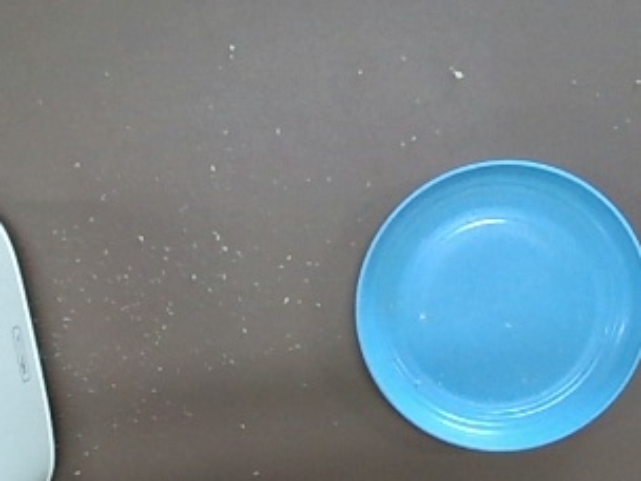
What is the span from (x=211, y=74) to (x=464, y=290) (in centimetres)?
22.8

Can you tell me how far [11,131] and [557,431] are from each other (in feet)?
1.415

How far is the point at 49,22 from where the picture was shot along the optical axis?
56.5 centimetres

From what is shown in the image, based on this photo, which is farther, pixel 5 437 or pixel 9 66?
pixel 9 66

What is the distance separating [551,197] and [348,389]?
19.2 cm

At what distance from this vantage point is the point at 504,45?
568 millimetres

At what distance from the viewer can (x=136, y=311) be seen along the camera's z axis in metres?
0.575

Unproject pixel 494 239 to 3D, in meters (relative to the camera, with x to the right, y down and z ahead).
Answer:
(0.119, 0.000, 0.566)

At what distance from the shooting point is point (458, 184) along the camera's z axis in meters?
0.556

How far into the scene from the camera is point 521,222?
56.5cm

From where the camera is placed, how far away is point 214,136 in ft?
1.868

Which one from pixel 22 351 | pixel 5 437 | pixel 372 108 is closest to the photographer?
pixel 5 437

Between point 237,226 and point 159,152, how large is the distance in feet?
0.244

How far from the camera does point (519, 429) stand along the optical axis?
56.4 centimetres

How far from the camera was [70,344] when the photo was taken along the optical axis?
1.890 feet

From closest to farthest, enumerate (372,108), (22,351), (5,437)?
(5,437), (22,351), (372,108)

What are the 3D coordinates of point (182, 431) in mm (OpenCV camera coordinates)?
(-100, 138, 580)

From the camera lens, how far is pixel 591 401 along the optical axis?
560 millimetres

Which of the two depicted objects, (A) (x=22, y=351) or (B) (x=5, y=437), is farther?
(A) (x=22, y=351)

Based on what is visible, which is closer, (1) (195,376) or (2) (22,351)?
(2) (22,351)

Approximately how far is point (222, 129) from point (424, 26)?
0.154m

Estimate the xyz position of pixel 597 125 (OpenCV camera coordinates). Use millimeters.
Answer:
(189, -78, 571)

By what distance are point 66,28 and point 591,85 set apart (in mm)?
361
